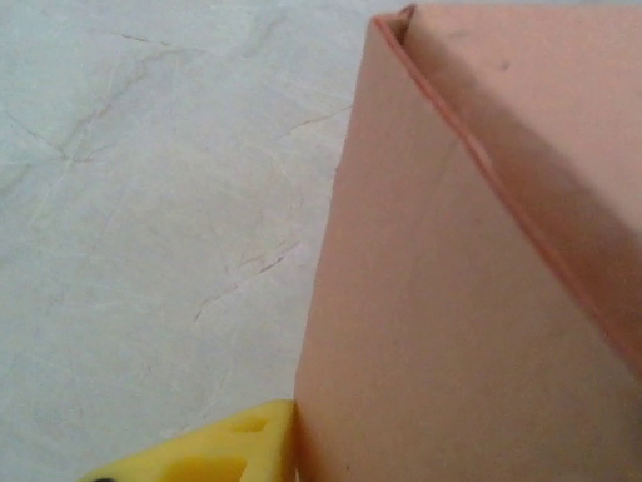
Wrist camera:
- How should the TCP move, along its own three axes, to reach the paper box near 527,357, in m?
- Approximately 0.015m to the right, 0.044m up and 0.034m back.
